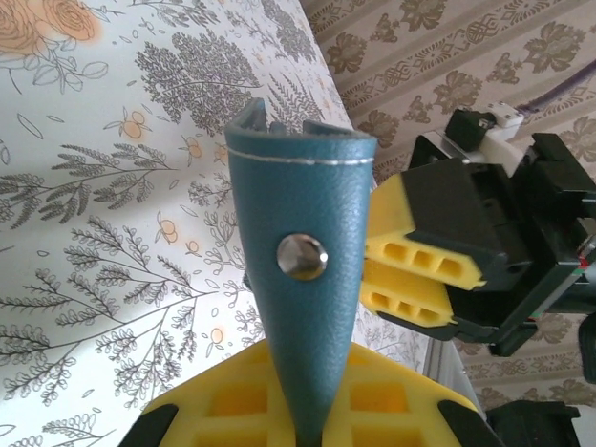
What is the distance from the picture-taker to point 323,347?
5.7 cm

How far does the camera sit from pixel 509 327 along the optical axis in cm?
16.9

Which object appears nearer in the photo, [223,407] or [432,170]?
[223,407]

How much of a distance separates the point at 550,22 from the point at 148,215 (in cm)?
59.1

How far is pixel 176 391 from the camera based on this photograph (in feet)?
0.220

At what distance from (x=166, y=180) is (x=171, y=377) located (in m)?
0.111

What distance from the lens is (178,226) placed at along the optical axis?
221 millimetres

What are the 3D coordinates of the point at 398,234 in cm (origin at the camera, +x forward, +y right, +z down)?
(15.0, 4.1, 0.4)

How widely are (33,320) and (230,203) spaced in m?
0.147

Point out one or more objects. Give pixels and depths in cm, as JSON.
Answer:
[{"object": "card holder", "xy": [300, 233], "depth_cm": 5.1}]

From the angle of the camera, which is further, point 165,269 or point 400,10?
point 400,10

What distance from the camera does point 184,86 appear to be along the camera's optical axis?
0.269m

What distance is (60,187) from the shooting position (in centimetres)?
16.9

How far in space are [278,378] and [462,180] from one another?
0.134 m

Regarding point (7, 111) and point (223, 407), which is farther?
point (7, 111)

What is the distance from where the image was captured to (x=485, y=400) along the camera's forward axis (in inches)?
27.50

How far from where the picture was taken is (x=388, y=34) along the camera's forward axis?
0.597 meters

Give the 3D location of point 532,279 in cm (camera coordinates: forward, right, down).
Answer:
(14.7, 9.4, 2.2)
